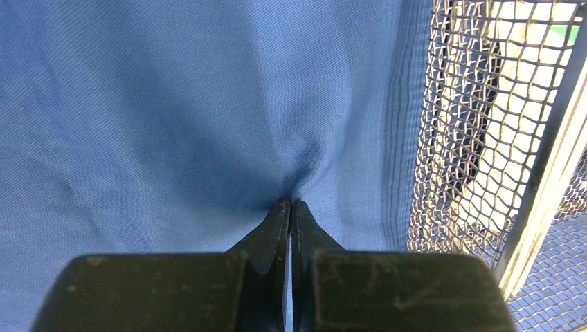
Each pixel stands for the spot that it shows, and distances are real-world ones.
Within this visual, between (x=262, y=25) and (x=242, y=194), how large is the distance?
74mm

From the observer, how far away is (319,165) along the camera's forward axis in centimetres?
13.9

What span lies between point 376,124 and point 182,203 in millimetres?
98

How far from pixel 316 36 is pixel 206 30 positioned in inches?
1.56

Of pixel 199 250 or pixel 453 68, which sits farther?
pixel 199 250

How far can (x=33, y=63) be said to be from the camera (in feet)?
0.299

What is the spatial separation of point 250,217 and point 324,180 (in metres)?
0.041

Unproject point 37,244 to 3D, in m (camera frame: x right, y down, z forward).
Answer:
(-0.108, 0.032, 0.124)

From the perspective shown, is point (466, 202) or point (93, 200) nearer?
point (93, 200)

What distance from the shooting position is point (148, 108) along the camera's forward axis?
10.9 centimetres

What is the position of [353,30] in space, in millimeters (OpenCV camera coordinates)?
(23, -52, 113)

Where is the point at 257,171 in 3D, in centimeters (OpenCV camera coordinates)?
(-1.6, 0.1, 13.6)

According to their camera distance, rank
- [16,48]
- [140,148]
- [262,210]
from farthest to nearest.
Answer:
1. [262,210]
2. [140,148]
3. [16,48]

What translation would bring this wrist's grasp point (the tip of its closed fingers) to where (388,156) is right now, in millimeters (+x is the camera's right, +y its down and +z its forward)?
(51, -24, 3)

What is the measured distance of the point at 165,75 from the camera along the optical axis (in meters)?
0.105

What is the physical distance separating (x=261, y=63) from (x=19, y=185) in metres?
0.101

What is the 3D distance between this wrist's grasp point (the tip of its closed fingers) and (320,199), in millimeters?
18

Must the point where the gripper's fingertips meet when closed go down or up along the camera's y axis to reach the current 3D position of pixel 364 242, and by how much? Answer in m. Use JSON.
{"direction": "down", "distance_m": 0.028}

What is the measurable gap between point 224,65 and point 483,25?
108 mm

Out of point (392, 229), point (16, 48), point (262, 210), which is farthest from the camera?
point (392, 229)

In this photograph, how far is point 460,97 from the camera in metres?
0.138

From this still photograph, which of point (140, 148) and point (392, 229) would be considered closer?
point (140, 148)

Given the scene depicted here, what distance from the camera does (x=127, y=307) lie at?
0.100 feet

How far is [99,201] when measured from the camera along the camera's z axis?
0.407 feet

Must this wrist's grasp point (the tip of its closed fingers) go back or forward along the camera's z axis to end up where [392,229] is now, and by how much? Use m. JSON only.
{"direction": "forward", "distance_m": 0.032}

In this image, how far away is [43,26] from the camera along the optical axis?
8.6 cm

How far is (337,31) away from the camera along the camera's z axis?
112 millimetres
